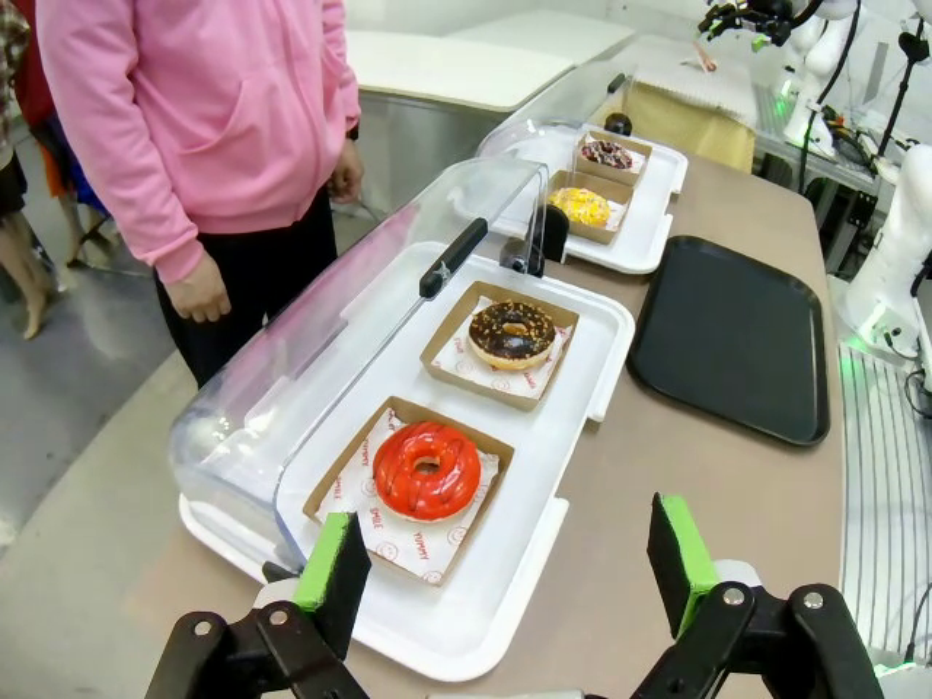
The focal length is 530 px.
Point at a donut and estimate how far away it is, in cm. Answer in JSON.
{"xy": [425, 466], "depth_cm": 45.5}
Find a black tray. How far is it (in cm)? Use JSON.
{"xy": [730, 341], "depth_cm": 61.7}
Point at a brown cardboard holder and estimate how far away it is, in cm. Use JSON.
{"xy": [564, 319], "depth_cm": 60.2}
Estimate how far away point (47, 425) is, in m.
1.451
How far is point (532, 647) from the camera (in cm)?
37.1
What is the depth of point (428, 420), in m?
0.487
